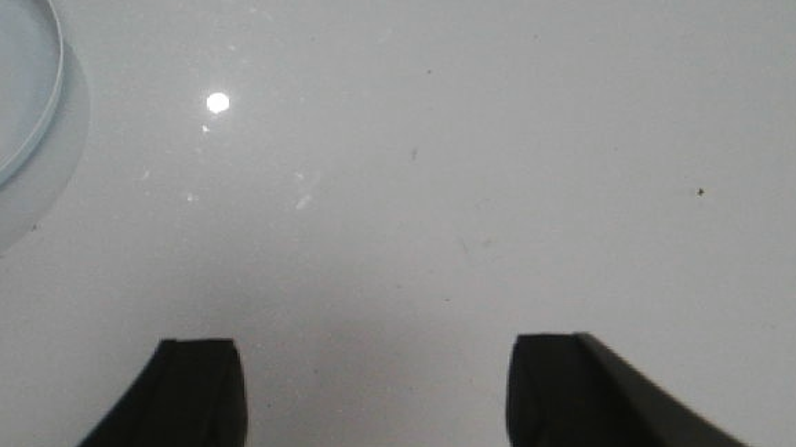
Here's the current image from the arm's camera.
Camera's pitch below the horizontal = 68 deg
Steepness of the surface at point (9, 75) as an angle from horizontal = 0 deg
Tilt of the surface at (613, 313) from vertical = 90 deg
